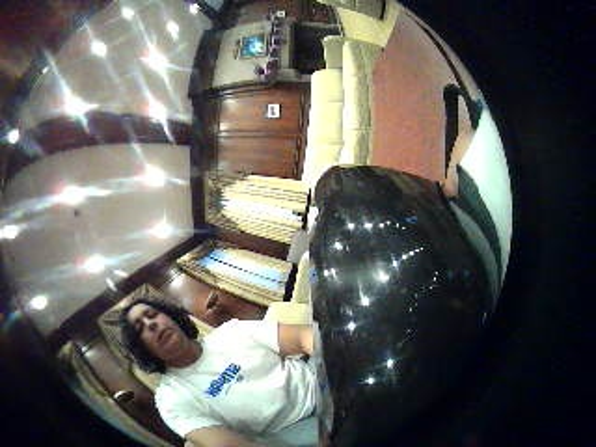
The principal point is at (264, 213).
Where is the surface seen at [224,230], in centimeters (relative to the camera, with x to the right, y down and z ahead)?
(-113.2, 46.4, 400.4)

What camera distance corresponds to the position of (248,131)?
9.694 ft

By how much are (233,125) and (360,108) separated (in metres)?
2.945

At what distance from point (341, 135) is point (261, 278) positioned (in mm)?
3135

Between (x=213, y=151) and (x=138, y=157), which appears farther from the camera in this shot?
(x=213, y=151)

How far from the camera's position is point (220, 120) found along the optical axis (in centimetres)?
306.3

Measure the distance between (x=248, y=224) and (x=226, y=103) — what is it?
120.76 inches

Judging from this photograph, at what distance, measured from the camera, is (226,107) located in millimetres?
2901

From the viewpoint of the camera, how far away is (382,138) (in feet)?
1.508

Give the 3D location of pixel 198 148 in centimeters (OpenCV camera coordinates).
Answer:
(-173.6, -173.6, 338.8)

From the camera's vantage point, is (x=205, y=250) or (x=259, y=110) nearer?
(x=259, y=110)

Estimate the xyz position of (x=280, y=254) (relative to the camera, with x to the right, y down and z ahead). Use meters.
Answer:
(0.412, 1.045, 3.621)

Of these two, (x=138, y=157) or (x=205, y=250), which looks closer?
(x=138, y=157)

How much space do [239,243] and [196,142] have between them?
116.71 inches

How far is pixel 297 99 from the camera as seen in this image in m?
2.402

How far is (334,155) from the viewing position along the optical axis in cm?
141.4

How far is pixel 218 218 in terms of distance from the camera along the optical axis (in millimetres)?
3865

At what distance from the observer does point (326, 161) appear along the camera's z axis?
1466mm

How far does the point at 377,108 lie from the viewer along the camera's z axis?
475 mm

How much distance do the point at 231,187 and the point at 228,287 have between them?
235.1 centimetres

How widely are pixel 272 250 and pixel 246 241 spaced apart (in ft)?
2.454
